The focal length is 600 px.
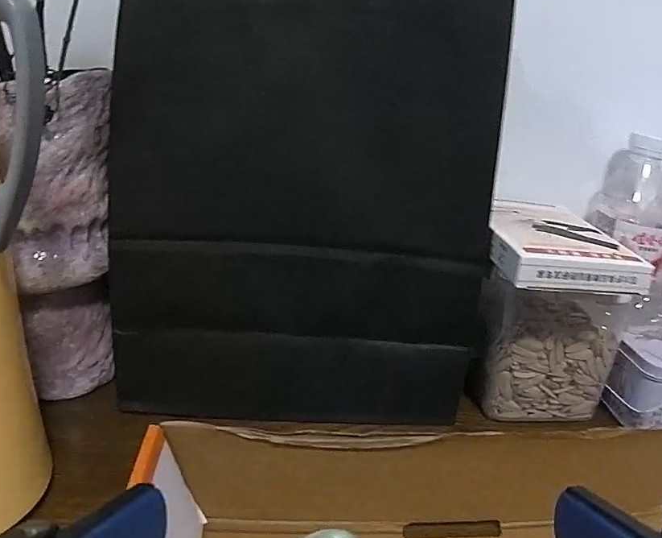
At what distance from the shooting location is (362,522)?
1.021ft

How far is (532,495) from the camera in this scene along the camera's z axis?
0.31 meters

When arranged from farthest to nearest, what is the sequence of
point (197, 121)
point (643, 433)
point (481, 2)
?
point (197, 121) > point (481, 2) > point (643, 433)

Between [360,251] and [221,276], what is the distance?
9.4cm

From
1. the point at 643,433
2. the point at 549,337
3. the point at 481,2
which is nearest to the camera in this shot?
the point at 643,433

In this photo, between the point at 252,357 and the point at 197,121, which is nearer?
the point at 197,121

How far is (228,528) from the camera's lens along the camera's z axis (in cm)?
30.4

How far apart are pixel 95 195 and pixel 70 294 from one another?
0.07m

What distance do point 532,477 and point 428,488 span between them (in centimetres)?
6.0

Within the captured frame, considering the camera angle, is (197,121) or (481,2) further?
(197,121)

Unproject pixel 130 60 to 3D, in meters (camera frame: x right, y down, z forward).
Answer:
(-0.128, -0.136, 0.353)

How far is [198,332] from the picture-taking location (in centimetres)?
40.6

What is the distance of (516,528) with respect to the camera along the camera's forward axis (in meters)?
0.32

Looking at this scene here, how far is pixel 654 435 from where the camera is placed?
30.1 centimetres

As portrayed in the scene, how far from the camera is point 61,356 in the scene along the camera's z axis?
0.41m

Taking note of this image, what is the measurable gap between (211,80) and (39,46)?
13.5cm

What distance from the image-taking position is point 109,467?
1.158ft

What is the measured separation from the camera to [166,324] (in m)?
0.40

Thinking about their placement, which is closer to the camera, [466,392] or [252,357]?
[252,357]

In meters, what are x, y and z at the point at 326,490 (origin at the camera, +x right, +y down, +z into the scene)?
(-0.003, 0.117, 0.303)

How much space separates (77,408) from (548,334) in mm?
352

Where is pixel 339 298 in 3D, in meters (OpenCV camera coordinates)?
(0.006, 0.020, 0.401)

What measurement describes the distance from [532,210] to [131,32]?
0.32m
